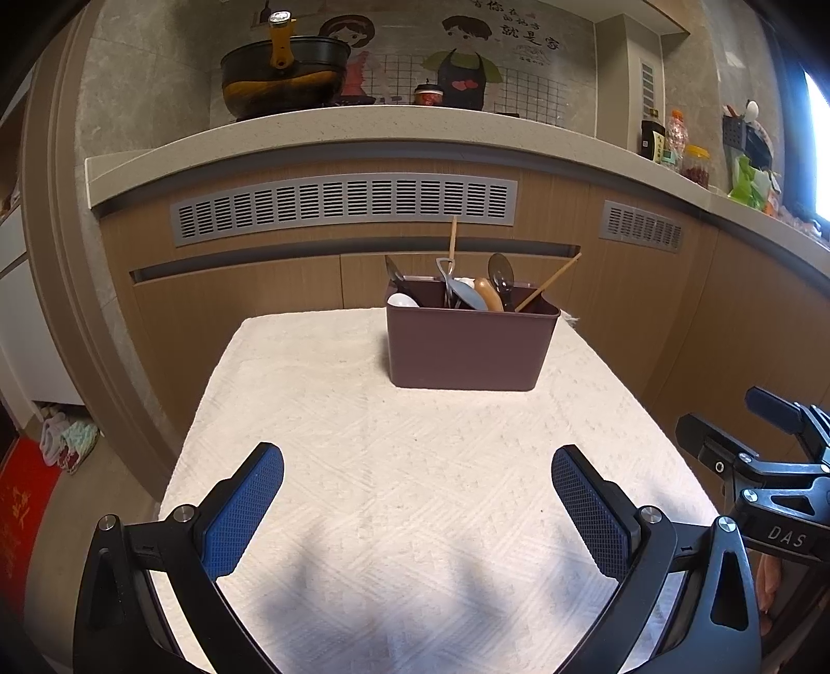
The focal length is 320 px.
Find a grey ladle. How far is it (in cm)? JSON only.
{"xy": [468, 296], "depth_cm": 33.1}
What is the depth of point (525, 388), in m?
0.368
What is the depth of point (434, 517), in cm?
23.6
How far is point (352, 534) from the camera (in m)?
0.219
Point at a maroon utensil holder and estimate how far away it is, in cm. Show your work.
Location: (459, 349)
Endpoints: (387, 330), (548, 346)
Size in the image = √((548 - 387)² + (346 - 330)²) = 162 px
Physical size ≈ 17.8 cm
Depth = focal length × physical size / size in the image = 320 × 17.8 / 162 = 35.2 cm
